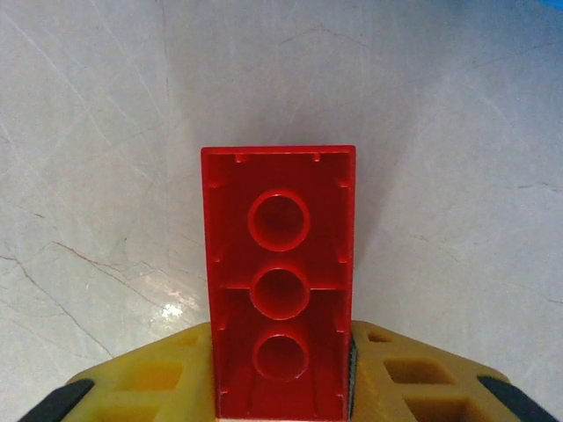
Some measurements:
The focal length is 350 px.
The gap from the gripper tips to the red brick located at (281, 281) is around 25 millimeters.
